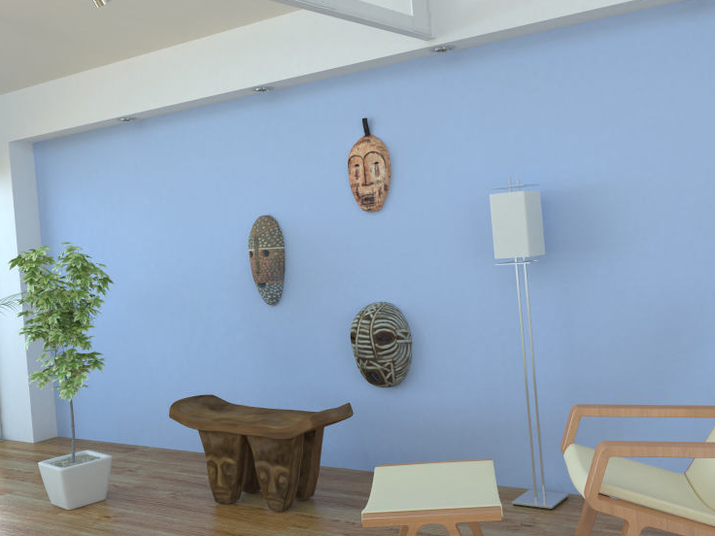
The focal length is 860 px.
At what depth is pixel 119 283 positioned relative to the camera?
5963 mm

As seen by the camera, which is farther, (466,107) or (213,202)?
(213,202)

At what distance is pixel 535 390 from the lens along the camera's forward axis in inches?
160

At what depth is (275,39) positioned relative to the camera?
472cm

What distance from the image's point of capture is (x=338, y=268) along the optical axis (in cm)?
484

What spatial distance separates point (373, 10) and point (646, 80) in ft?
4.08

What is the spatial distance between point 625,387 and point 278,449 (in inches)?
65.4

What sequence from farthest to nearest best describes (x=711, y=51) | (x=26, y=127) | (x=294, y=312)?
(x=26, y=127) > (x=294, y=312) > (x=711, y=51)

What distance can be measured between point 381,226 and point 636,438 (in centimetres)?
168

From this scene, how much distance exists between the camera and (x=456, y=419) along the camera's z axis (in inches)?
176

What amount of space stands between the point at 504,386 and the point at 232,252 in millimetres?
1938

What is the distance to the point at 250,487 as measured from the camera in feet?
15.1

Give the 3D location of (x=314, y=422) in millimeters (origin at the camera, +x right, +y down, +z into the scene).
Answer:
(-201, 719, 4037)

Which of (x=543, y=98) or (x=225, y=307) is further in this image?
(x=225, y=307)

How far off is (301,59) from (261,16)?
0.36 m

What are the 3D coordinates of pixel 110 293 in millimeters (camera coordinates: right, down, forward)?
(-1722, 178, 6034)

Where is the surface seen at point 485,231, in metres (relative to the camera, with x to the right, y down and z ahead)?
(0.64, -0.18, 4.29)

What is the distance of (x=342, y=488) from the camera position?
4544mm

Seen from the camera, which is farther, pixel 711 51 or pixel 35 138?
pixel 35 138

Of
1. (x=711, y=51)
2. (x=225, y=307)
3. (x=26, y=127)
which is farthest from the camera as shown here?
(x=26, y=127)

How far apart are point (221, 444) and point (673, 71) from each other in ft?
9.19

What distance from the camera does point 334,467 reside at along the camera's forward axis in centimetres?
497

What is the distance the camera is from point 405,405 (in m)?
4.65
